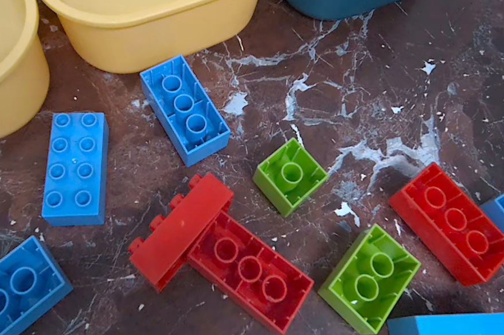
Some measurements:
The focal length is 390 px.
If the blue brick at x=19, y=289 were mistakenly moved to exactly where the red lego at x=460, y=235 is, would it shift to the left or right?
(1) right
(2) left
1

To slide the red lego at x=460, y=235 toward the blue brick at x=19, y=289, which way should I push it, left or right, from the camera's view?
(1) right
(2) left
2

